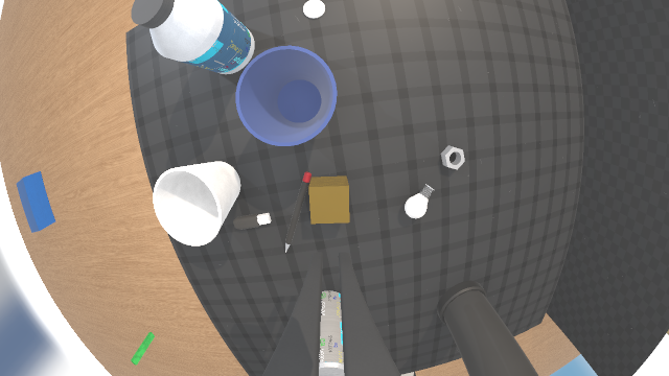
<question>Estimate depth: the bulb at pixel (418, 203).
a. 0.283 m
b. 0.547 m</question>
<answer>a. 0.283 m</answer>
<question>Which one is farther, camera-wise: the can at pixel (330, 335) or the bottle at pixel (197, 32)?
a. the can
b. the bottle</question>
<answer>a. the can</answer>
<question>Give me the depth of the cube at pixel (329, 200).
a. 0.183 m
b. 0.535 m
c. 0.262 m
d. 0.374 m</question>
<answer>c. 0.262 m</answer>
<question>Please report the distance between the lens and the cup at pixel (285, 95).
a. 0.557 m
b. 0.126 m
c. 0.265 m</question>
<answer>c. 0.265 m</answer>
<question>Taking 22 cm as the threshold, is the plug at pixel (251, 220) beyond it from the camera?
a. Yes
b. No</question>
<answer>a. Yes</answer>
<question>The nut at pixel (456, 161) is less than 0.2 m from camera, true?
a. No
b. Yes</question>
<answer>a. No</answer>
